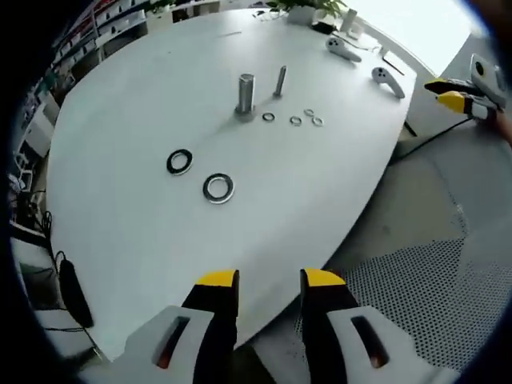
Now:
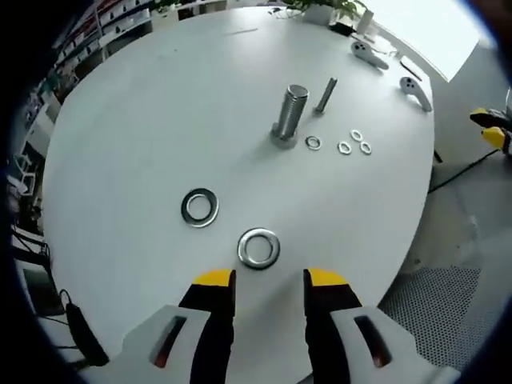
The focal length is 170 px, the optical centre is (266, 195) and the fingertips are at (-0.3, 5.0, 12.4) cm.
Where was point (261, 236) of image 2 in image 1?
[221, 178]
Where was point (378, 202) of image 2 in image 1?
[326, 162]
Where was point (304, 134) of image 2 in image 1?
[262, 111]
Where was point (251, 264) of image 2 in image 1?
[212, 199]
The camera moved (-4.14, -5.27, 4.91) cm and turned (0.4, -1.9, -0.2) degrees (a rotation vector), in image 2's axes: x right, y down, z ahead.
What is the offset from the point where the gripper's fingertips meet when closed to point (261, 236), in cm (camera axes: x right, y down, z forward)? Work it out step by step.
In image 1: (221, 178)
Lens distortion: small
Without the rotation = (221, 178) rotated by (-0.4, 1.9, 0.2) degrees = (227, 179)
Parallax in y = 179 - 236 = -57 px
Pixels from centre = 179 - 195 = -16 px
Depth = (focal length · move down - pixels from centre · move ahead) / parallax = (170 · (-5.27) - (-16) · 4.91) / (-57) = (-895.9 - (-78.56)) / (-57) = -817.34 / (-57) = 14.3 cm
Right of the camera = (x - centre x) · depth / focal length = (261 - 266) · 14.3 / 170 = -0.4 cm
Down from the camera = (y - centre y) · depth / focal length = (236 - 195) · 14.3 / 170 = 3.4 cm
From the fingertips = (right, down, depth) - fingertips = (-0.4, 3.4, 14.3) - (-0.3, 5.0, 12.4) = (-0.1, -1.6, 1.9) cm
Between the fingers? no
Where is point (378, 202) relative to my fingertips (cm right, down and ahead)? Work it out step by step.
In image 1: (326, 162)
Lens distortion: too large to triangulate
Estimated depth ≈ 16.7 cm
Right of the camera ≈ 12.9 cm
Down from the camera ≈ 0.8 cm
From the fingertips = (right, down, depth) - fingertips = (12.9, 0.8, 16.7) - (-0.3, 5.0, 12.4) = (13.2, -4.2, 4.3) cm
Between the fingers? no
